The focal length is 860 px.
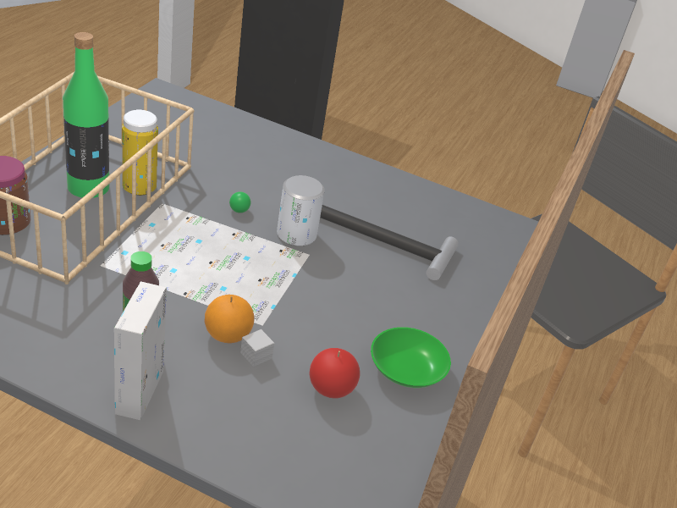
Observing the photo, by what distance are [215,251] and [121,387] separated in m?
0.404

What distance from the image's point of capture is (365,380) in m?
1.323

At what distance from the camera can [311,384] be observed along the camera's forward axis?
129.9 centimetres

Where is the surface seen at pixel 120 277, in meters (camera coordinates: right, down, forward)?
(-0.360, 0.038, 1.422)

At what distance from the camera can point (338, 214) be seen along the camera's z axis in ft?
5.294

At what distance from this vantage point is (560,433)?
251.6 centimetres

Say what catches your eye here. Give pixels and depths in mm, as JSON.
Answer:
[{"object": "jar", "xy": [133, 142], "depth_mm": 1529}, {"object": "hammer", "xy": [397, 240], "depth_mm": 1584}, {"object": "bottle", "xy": [85, 123], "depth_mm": 1479}, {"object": "can", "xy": [299, 210], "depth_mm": 1505}]

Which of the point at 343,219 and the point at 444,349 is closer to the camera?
the point at 444,349

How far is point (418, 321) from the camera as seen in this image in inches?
57.05

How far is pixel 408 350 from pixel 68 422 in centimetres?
52.9

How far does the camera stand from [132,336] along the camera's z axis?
3.609 feet

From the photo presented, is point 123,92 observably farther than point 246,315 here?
Yes

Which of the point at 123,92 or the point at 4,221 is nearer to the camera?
the point at 4,221

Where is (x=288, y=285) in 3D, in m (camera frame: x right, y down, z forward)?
(-0.086, 0.054, 1.469)

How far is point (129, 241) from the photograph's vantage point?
1496 mm

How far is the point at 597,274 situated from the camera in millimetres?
2372

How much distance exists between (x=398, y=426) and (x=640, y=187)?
1.353 meters

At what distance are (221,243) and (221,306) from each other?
251 mm
